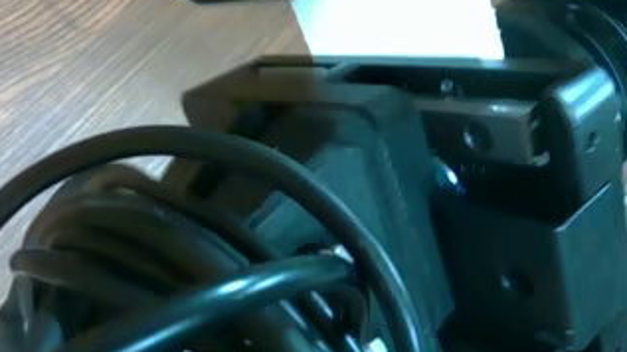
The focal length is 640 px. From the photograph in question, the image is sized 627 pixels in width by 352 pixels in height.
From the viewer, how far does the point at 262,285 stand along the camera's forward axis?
0.077 m

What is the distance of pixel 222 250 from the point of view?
8.7 cm

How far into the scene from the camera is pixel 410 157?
111 mm

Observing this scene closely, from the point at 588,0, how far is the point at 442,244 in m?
0.076

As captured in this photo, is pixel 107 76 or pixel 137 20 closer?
pixel 107 76

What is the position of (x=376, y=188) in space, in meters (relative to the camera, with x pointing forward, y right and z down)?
(0.108, 0.011, 0.002)

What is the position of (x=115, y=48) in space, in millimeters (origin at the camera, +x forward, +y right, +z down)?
(388, -110, -72)

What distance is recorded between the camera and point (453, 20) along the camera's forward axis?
0.124 meters

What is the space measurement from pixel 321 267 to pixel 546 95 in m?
0.046

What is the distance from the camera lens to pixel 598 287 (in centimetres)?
10.7

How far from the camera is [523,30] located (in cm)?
14.3

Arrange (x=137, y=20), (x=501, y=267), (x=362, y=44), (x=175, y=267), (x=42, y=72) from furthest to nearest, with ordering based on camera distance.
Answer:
(x=137, y=20) → (x=42, y=72) → (x=362, y=44) → (x=501, y=267) → (x=175, y=267)

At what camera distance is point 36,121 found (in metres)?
0.340

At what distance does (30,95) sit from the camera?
345mm

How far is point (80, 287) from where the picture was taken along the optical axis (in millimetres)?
87

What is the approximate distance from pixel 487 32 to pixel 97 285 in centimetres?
8.5

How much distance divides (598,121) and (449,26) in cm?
3.7

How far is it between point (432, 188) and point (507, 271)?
0.020 m

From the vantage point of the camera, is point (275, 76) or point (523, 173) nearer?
point (523, 173)

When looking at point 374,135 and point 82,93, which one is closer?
point 374,135

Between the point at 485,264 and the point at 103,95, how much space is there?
29.9cm

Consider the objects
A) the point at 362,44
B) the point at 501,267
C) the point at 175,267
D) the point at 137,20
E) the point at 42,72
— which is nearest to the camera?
the point at 175,267

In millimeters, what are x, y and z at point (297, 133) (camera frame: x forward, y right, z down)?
(112, -2, -7)
